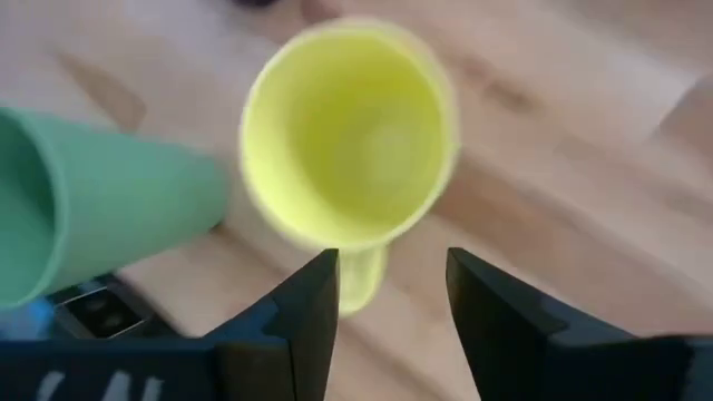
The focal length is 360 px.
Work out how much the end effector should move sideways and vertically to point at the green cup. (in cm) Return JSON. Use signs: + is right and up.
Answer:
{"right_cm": -12.4, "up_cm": 0.2}
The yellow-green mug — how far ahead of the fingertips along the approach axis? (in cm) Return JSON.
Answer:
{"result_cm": 13.5}
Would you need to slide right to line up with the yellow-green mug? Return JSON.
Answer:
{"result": false}
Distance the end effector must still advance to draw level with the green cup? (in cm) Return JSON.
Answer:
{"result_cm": 5.7}
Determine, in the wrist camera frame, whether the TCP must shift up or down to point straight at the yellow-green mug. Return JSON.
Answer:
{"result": "up"}
